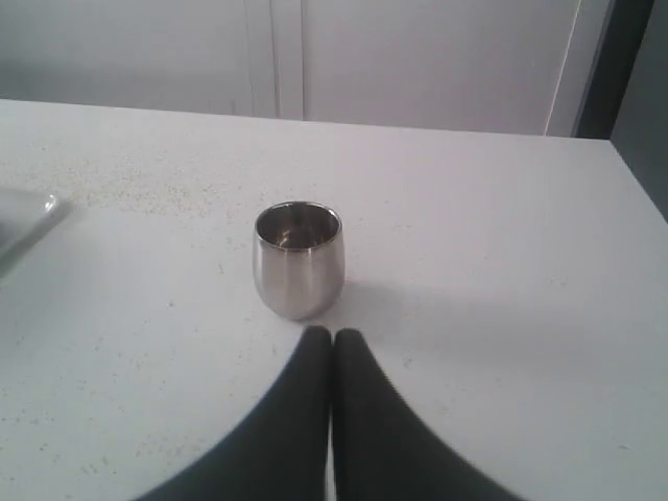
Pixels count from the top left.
### Could a parallel gripper set to 200 mm close around the smooth cup? Write 1 for yes and 0 for no.
1

### Depth reading at the smooth cup? [millimetres]
386 mm

